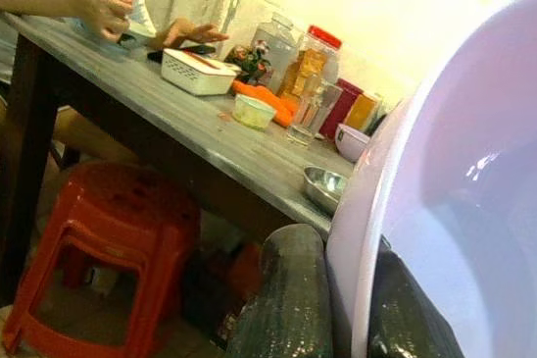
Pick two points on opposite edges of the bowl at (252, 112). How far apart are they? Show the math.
Physical size ~ 7.9 cm
Endpoints: (235, 106), (271, 120)
Size in pixels = sqrt((271 - 235)**2 + (120 - 106)**2) = 39 px
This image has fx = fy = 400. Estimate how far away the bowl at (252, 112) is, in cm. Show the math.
Depth = focal length * physical size / size in pixels = 400 * 7.9 / 39 = 81.0 cm
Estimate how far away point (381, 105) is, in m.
1.11
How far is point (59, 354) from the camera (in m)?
0.93
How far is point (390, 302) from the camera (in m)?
0.06
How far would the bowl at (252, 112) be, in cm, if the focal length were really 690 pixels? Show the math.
Depth = focal length * physical size / size in pixels = 690 * 7.9 / 39 = 139.8 cm
